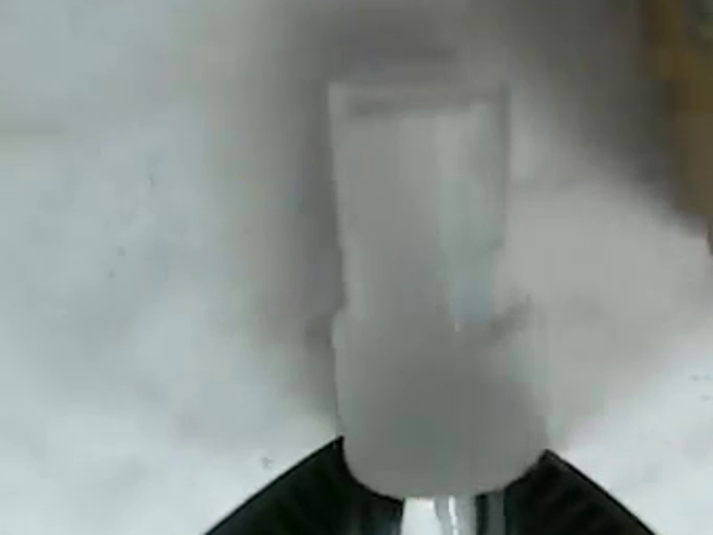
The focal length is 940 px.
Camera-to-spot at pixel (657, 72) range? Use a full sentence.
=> The distance from the camera to the spot at pixel (657, 72) is 110 millimeters.
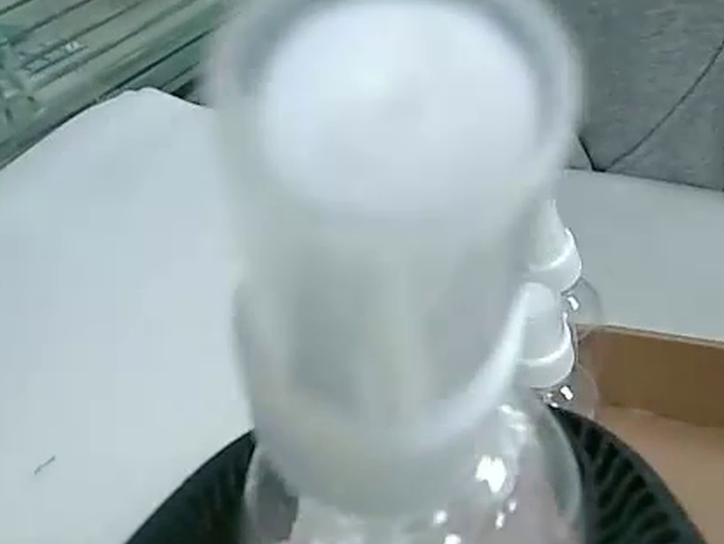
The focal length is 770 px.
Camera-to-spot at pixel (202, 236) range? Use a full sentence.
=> The distance from the camera to the spot at pixel (202, 236) is 550 millimeters.
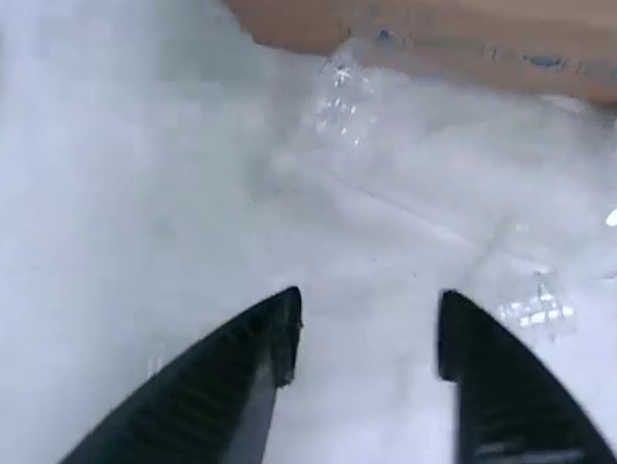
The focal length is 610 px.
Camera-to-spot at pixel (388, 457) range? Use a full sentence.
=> The distance from the camera to the spot at pixel (388, 457) is 190 millimeters.
